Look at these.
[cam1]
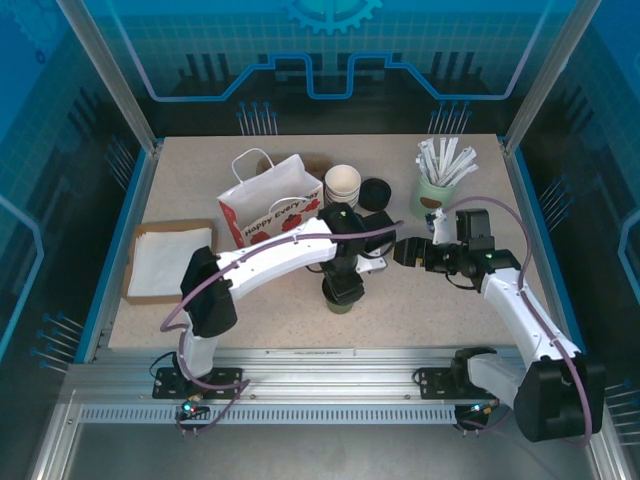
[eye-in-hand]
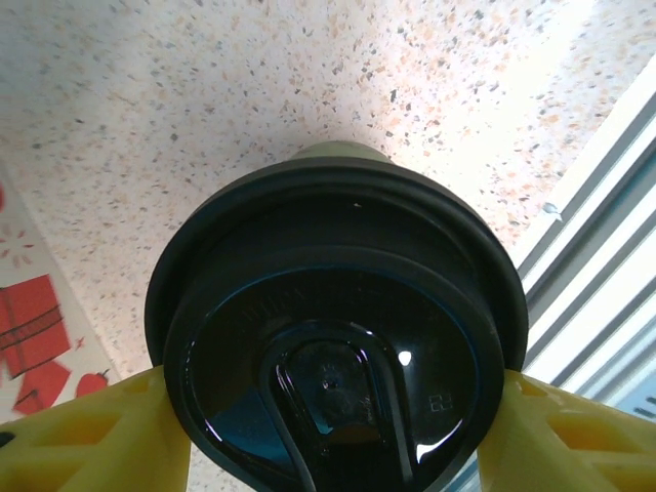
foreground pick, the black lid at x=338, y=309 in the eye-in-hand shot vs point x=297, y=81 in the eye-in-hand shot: the black lid at x=338, y=309 in the eye-in-hand shot
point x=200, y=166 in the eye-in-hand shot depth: 207 millimetres
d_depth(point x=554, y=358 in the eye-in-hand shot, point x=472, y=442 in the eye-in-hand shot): 164 millimetres
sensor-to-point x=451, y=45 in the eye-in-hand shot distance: 177 millimetres
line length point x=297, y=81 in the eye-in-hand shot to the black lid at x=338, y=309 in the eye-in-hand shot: 143 millimetres
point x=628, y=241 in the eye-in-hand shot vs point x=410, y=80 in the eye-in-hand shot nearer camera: point x=410, y=80 in the eye-in-hand shot
